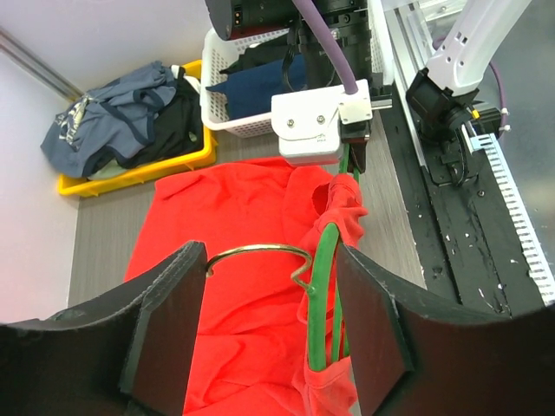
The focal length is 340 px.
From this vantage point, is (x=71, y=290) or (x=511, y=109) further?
(x=71, y=290)

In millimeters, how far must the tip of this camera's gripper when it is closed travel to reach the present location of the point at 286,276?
449

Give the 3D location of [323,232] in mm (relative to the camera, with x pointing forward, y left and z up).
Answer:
(244, -32, -16)

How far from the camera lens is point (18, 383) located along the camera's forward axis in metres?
0.043

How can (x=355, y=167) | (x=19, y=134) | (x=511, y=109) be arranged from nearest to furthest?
(x=355, y=167), (x=511, y=109), (x=19, y=134)

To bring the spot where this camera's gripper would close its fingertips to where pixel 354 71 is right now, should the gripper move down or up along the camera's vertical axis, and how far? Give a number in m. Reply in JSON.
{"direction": "up", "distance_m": 0.127}

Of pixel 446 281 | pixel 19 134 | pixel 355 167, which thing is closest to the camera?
pixel 355 167

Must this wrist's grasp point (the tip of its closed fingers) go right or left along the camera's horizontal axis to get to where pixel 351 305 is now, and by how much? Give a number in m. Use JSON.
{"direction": "right", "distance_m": 0.028}

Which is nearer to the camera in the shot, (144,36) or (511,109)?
(511,109)

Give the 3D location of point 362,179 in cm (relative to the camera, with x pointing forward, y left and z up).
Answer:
(61.7, -15.2, 5.4)

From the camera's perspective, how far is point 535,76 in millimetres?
585

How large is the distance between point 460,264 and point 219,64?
0.595 metres

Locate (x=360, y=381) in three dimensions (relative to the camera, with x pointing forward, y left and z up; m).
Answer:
(0.103, -0.025, -0.052)

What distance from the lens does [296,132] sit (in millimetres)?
220

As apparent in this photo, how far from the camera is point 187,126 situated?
696 millimetres

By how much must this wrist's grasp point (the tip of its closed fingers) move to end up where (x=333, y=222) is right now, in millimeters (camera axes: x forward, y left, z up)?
(104, -44, 9)

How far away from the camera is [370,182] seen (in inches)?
24.06

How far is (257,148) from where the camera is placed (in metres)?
0.703

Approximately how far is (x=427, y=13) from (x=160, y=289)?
0.807m

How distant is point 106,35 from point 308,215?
564 millimetres

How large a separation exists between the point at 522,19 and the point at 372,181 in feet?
1.362

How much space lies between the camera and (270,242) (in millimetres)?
621

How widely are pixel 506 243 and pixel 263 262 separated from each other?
38.9 cm

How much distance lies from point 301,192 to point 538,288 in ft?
1.258

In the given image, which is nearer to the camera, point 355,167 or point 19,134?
point 355,167

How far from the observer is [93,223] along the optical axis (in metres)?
0.765

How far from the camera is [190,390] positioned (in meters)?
0.572
